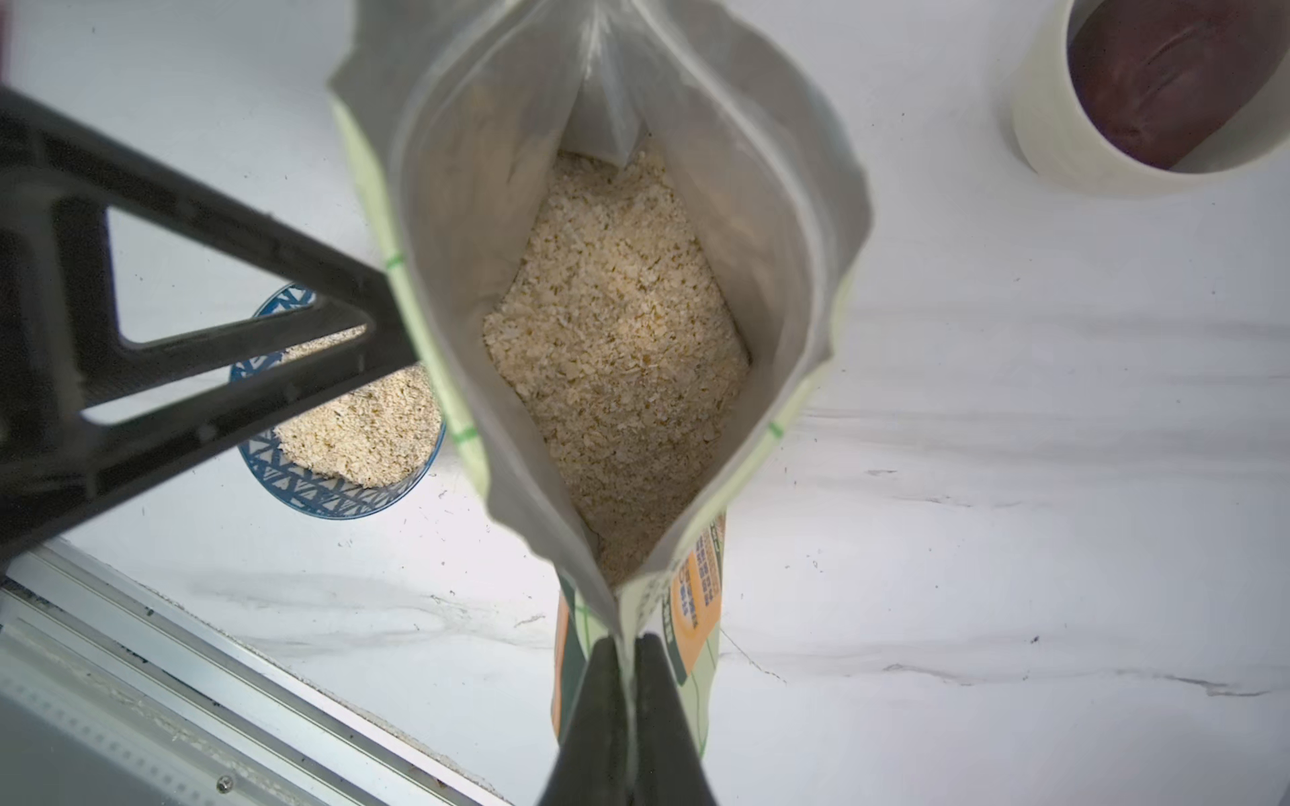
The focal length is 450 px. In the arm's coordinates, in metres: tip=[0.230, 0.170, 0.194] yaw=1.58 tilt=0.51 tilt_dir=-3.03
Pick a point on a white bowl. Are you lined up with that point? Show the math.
White bowl: pixel (1047, 133)
Where the gripper would land: (646, 507)
Gap right in the picture ≈ 0.205 m
Gap up in the picture ≈ 0.187 m
Picture right, in the arm's axes = (cos(yaw), sin(yaw)) = (cos(1.58), sin(1.58)) = (-0.009, 1.000)
Picture up, in the arm's axes = (-sin(yaw), cos(yaw)) = (-1.000, -0.009)
Move = gap right * picture right + gap up * picture up = 0.205 * (-0.009, 1.000) + 0.187 * (-1.000, -0.009) = (-0.189, 0.203) m
Goal = tip + move = (0.230, 0.170) + (-0.189, 0.203) = (0.041, 0.373) m
Length of the move = sqrt((-0.189)^2 + 0.203^2) = 0.277 m
Lined up (within 0.02 m)? 0.277 >= 0.02, so no
